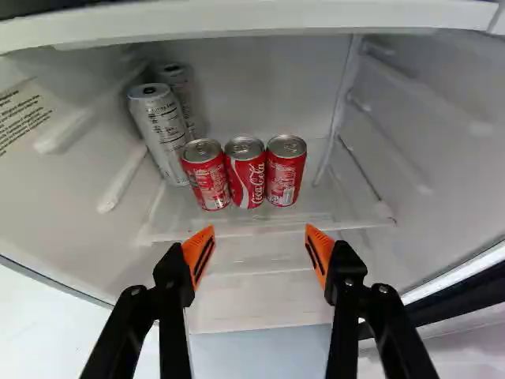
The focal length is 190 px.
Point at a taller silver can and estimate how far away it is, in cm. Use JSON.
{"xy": [155, 110], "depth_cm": 24.7}
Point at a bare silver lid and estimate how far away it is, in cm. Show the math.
Location: (285, 145)
Edge pixels: (267, 146), (306, 146)
Apparent size = 306 - 267 = 39 px
True size ≈ 5.4 cm
Distance = focal length * true size / apparent size = 190 * 5.4 / 39 = 26.3 cm
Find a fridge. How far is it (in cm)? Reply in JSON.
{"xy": [390, 87], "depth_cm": 28.2}
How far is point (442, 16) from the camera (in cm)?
11.6
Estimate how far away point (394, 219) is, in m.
0.289
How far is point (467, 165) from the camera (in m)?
0.184
